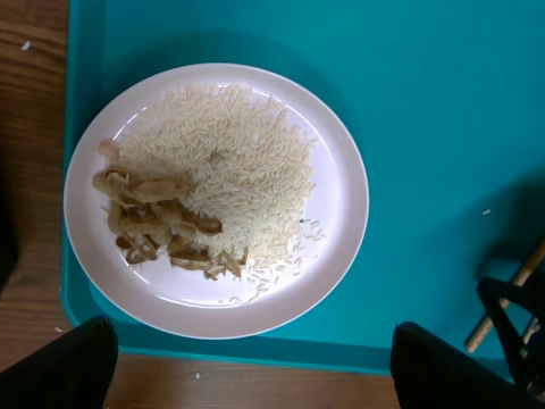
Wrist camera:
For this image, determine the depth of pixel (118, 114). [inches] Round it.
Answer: About 8 inches
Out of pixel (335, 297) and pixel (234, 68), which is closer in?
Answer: Pixel (234, 68)
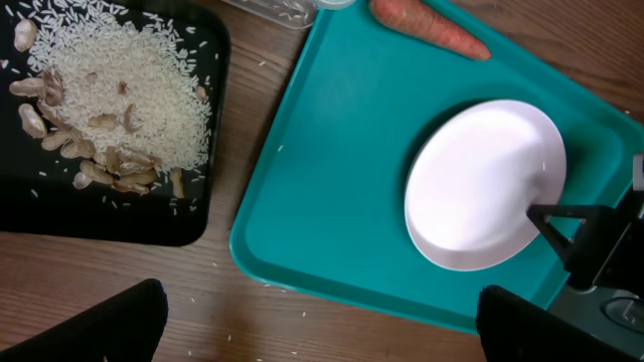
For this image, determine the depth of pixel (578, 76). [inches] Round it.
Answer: About 13 inches
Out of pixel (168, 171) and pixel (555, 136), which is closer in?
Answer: Pixel (168, 171)
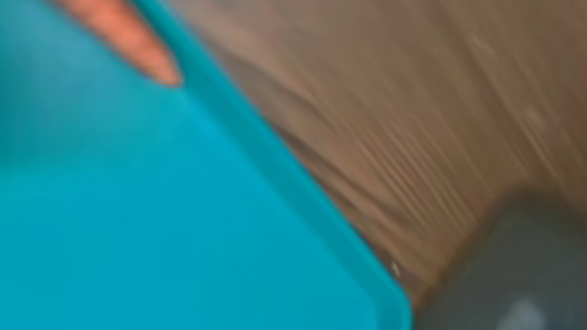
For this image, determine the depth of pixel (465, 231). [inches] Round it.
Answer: About 17 inches
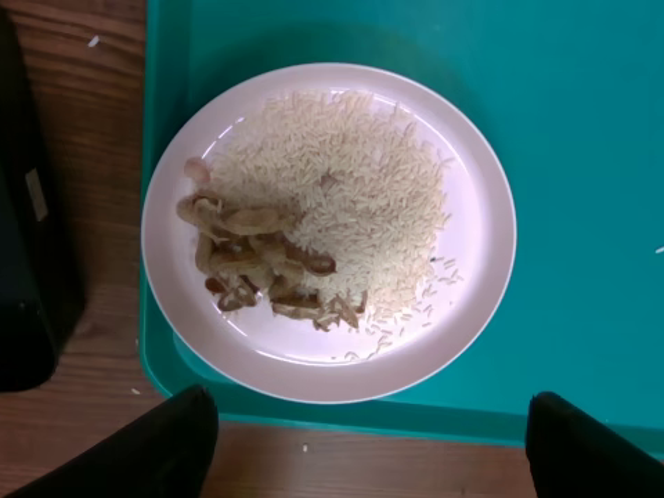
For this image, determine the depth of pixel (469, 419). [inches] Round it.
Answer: About 12 inches
